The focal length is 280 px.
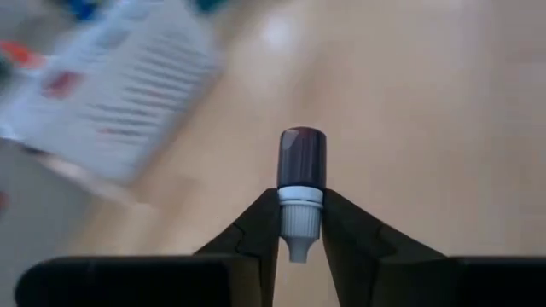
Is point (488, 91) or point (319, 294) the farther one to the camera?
point (488, 91)

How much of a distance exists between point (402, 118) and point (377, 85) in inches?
1.42

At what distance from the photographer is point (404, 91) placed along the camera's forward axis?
6.99 inches

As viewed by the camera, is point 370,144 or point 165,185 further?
point 165,185

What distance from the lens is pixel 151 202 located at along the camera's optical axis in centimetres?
21.3

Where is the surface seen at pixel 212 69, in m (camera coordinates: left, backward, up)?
(0.069, -0.303, 0.095)

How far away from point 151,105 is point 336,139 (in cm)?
18.4

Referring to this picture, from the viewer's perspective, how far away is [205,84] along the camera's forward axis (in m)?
0.288

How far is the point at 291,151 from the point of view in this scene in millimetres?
101

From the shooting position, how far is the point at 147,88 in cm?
25.7

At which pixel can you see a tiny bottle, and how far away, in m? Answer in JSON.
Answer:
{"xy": [300, 174], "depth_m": 0.096}

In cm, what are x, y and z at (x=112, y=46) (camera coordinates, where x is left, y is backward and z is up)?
(13.3, -22.3, 8.9)

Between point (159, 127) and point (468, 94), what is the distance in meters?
0.255

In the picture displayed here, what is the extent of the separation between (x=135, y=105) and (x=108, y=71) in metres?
0.036

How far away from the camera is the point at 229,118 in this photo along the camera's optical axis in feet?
0.777

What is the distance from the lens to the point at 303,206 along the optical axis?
9.1cm

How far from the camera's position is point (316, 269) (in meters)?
0.136

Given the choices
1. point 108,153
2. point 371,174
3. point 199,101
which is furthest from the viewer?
point 199,101
